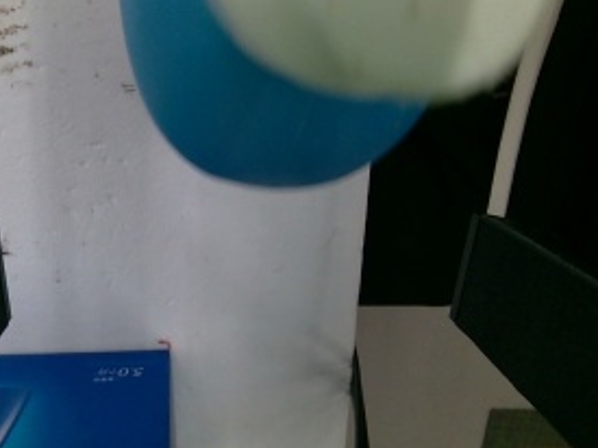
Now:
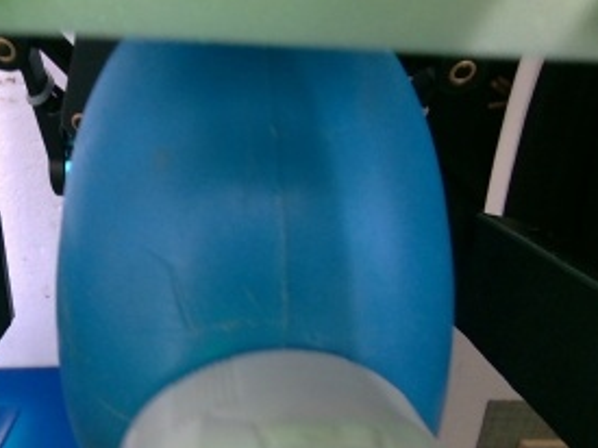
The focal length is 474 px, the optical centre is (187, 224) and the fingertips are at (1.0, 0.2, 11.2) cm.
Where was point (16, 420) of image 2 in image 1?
[27, 402]
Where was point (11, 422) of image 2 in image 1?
[22, 404]
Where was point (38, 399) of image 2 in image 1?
[48, 382]
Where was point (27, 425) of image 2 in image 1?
[38, 407]
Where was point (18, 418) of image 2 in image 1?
[29, 400]
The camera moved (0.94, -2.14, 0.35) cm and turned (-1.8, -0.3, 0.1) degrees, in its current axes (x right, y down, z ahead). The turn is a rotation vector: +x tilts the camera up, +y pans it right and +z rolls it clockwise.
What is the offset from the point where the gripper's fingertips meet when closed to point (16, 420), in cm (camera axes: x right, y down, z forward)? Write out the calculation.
In image 1: (27, 402)
Lens distortion: small
Without the rotation = (27, 402) rotated by (1.8, 0.3, -0.1) degrees = (32, 385)
Disparity in y = 385 - 420 = -35 px
Pixels from centre = 385 - 224 = 161 px
Depth = (focal length × move down - pixels from centre × move ahead) / disparity = (474 × (-2.14) - 161 × 0.35) / (-35) = (-1014.36 - 56.35) / (-35) = -1070.71 / (-35) = 30.6 cm
Right of the camera ≈ -11.1 cm
Down from the camera ≈ 12.8 cm
From the fingertips = (right, down, depth) - fingertips = (-11.1, 12.8, 30.6) - (1.0, 0.2, 11.2) = (-12.1, 12.6, 19.4) cm
Would the fingertips close on that exact spot? no
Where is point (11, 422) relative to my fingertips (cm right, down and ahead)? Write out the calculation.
In image 1: (22, 404)
Lens distortion: small
Without the rotation = (22, 404) rotated by (1.8, 0.3, -0.1) degrees = (27, 387)
Disparity in y = 387 - 422 = -35 px
Pixels from centre = 387 - 224 = 163 px
Depth = (focal length × move down - pixels from centre × move ahead) / disparity = (474 × (-2.14) - 163 × 0.35) / (-35) = (-1014.36 - 57.05) / (-35) = -1071.41 / (-35) = 30.6 cm
Right of the camera = (x - centre x) × depth / focal length = (11 - 187) × 30.6 / 474 = -11.4 cm
Down from the camera = (y - centre y) × depth / focal length = (422 - 224) × 30.6 / 474 = 12.8 cm
From the fingertips = (right, down, depth) - fingertips = (-11.4, 12.8, 30.6) - (1.0, 0.2, 11.2) = (-12.4, 12.6, 19.4) cm
Would the fingertips close on that exact spot? no
